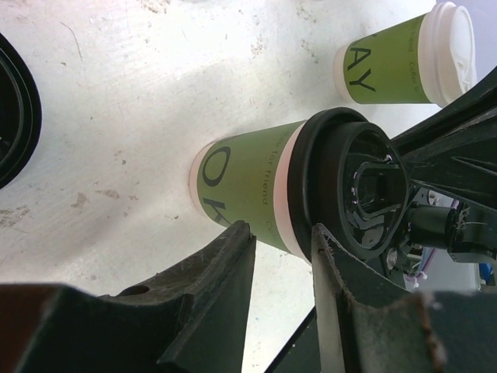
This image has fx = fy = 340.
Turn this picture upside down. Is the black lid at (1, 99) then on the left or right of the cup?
right

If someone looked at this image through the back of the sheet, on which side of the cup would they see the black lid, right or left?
right

